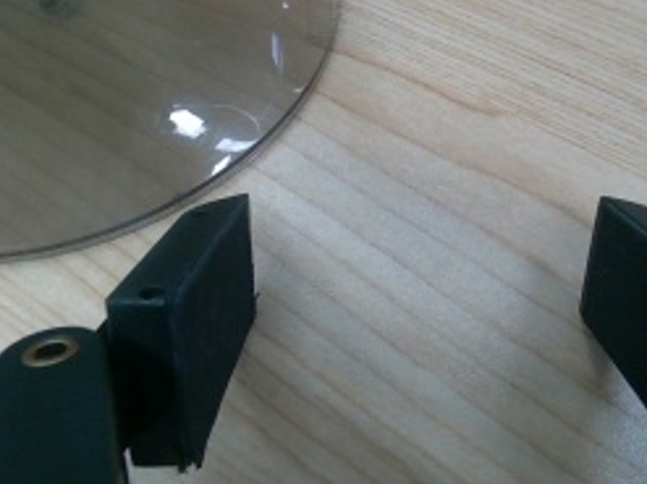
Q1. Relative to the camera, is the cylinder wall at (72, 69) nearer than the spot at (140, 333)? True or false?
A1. false

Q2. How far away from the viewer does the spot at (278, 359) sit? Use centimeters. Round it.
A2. 10 centimeters, roughly.

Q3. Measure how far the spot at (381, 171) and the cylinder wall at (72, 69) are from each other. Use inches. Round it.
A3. Estimated: 3 inches.

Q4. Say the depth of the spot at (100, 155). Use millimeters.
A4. It's 127 millimeters away.

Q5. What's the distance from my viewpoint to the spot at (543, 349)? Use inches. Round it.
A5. I'd say 4 inches.

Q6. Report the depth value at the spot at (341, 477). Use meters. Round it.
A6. Estimated at 0.09 meters.

